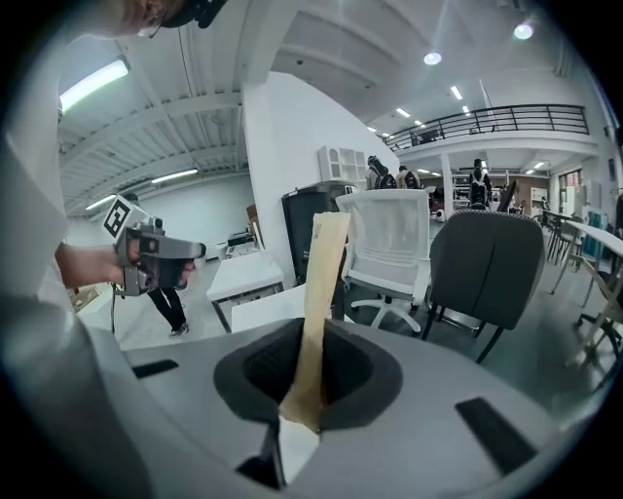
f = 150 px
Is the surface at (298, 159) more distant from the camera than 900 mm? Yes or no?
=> yes
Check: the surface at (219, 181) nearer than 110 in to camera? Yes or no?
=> no
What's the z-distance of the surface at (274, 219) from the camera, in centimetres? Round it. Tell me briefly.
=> The surface at (274, 219) is at a depth of 143 cm.
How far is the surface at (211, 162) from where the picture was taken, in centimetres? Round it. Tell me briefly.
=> The camera sees the surface at (211, 162) at a depth of 304 cm.
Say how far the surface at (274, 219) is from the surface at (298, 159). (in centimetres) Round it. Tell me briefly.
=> The Euclidean distance from the surface at (274, 219) to the surface at (298, 159) measures 139 cm.
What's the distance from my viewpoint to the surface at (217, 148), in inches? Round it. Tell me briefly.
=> Along the camera's viewing axis, the surface at (217, 148) is 99 in out.
